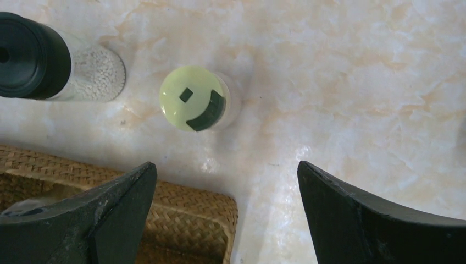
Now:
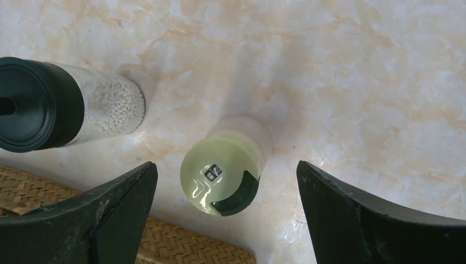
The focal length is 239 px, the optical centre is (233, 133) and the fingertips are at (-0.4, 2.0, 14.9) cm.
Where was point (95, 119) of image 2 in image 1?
[79, 83]
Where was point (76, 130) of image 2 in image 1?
[62, 84]
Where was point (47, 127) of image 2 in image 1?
[36, 79]
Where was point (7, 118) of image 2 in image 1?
[1, 66]
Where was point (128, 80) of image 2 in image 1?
[108, 49]
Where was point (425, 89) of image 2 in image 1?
[363, 38]
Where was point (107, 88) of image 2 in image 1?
[90, 56]
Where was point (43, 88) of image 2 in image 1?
[36, 43]
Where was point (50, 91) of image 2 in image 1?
[43, 45]
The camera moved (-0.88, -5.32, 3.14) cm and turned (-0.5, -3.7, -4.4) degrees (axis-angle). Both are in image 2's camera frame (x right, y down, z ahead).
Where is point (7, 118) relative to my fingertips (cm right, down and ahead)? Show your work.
Match in image 1: (1, 66)
Lens distortion: small
With the camera's turn undone = (1, 66) rotated by (0.5, 3.7, 4.4) degrees = (34, 52)
Disparity in y = 52 - 118 = -66 px
Pixels from centre = 52 - 133 = -81 px
Depth = (focal length * move down - pixels from centre * move ahead) / disparity = (239 * (-5.32) - (-81) * 3.14) / (-66) = (-1271.48 - (-254.34)) / (-66) = -1017.14 / (-66) = 15.4 cm
Right of the camera ≈ -14.8 cm
Down from the camera ≈ -1.0 cm
From the fingertips = (right, down, depth) - fingertips = (-14.8, -1.0, 15.4) - (-0.4, 2.0, 14.9) = (-14.4, -3.0, 0.5) cm
Is that point where the fingertips would close? no
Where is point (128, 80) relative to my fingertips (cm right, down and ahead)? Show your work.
Match in image 1: (108, 49)
Lens distortion: small
With the camera's turn undone = (108, 49) rotated by (0.5, 3.7, 4.4) degrees = (133, 41)
Disparity in y = 41 - 80 = -39 px
Pixels from centre = 41 - 133 = -92 px
Depth = (focal length * move down - pixels from centre * move ahead) / disparity = (239 * (-5.32) - (-92) * 3.14) / (-39) = (-1271.48 - (-288.88)) / (-39) = -982.6 / (-39) = 25.2 cm
Right of the camera = (x - centre x) * depth / focal length = (128 - 233) * 25.2 / 239 = -11.1 cm
Down from the camera = (y - centre y) * depth / focal length = (80 - 133) * 25.2 / 239 = -5.6 cm
From the fingertips = (right, down, depth) - fingertips = (-11.1, -5.6, 25.2) - (-0.4, 2.0, 14.9) = (-10.7, -7.6, 10.3) cm
Is that point where the fingertips would close? no
